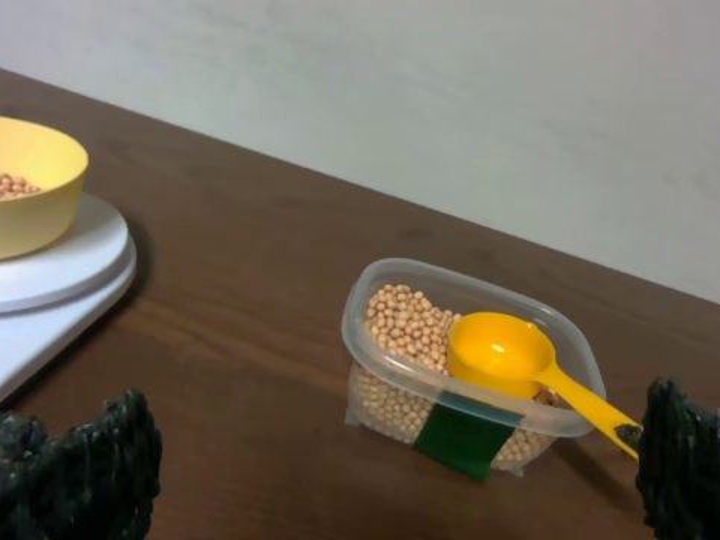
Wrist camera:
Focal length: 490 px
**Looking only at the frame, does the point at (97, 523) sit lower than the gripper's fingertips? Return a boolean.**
True.

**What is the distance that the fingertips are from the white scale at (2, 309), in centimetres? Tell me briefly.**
Something like 27.1 cm.

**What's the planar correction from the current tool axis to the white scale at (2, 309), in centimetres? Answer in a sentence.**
You'd move 21.3 cm to the left and 5.9 cm down.

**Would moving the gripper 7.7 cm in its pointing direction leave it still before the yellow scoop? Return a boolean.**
True

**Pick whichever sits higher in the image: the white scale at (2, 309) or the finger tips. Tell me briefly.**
The white scale at (2, 309) is higher in the image.

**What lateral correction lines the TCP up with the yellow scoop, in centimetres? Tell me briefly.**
Roughly 6.9 cm to the right.

